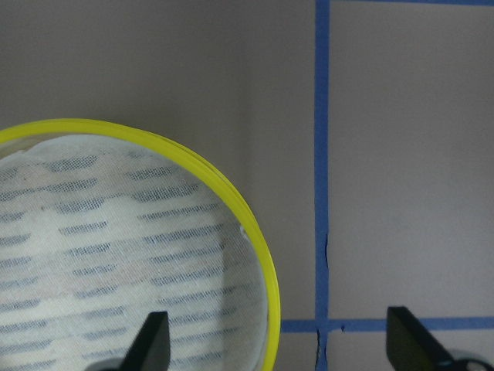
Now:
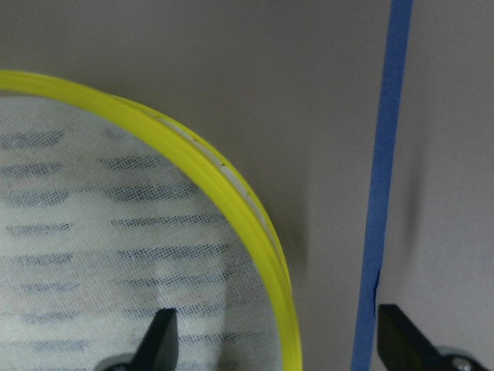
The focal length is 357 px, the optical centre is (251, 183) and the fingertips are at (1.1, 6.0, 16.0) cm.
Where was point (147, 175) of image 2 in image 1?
[160, 181]
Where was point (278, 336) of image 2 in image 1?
[262, 283]
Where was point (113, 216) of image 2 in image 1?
[138, 212]
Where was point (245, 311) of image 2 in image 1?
[238, 269]
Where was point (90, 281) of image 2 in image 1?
[125, 261]
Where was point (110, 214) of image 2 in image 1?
[136, 211]
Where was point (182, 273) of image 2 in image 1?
[191, 248]
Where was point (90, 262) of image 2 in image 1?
[124, 247]
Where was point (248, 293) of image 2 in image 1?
[239, 256]
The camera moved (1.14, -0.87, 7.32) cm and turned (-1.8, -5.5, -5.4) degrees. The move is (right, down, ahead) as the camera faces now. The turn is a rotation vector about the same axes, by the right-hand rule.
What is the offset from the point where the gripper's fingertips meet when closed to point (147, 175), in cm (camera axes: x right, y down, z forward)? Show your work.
In image 1: (160, 181)
Lens distortion: small
With the camera's turn undone = (160, 181) rotated by (1.8, 5.5, 5.4) degrees = (197, 163)
Parallax in x = 197 - 147 = 50 px
Pixels from centre = 197 - 251 = -54 px
Depth = (focal length * move right - pixels from centre * move ahead) / parallax = (357 * 1.14 - (-54) * 7.32) / 50 = (406.98 - (-395.28)) / 50 = 802.26 / 50 = 16.0 cm
Right of the camera = (x - centre x) * depth / focal length = (147 - 251) * 16.0 / 357 = -4.7 cm
Down from the camera = (y - centre y) * depth / focal length = (175 - 183) * 16.0 / 357 = -0.4 cm
Offset = (right, down, depth) - fingertips = (-4.7, -0.4, 16.0) - (1.1, 6.0, 16.0) = (-5.8, -6.4, 0.0) cm
Would the fingertips close on that exact spot? no
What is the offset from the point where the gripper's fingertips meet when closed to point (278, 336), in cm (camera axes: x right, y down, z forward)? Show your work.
In image 1: (262, 283)
Lens distortion: small
With the camera's turn undone = (262, 283) rotated by (1.8, 5.5, 5.4) degrees = (287, 274)
Parallax in y = 274 - 336 = -62 px
Pixels from centre = 274 - 183 = 91 px
Depth = (focal length * move down - pixels from centre * move ahead) / parallax = (357 * (-0.87) - 91 * 7.32) / (-62) = (-310.59 - 666.12) / (-62) = -976.71 / (-62) = 15.8 cm
Right of the camera = (x - centre x) * depth / focal length = (278 - 251) * 15.8 / 357 = 1.2 cm
Down from the camera = (y - centre y) * depth / focal length = (336 - 183) * 15.8 / 357 = 6.8 cm
Offset = (right, down, depth) - fingertips = (1.2, 6.8, 15.8) - (1.1, 6.0, 16.0) = (0.1, 0.8, -0.2) cm
Would the fingertips close on that exact spot? yes
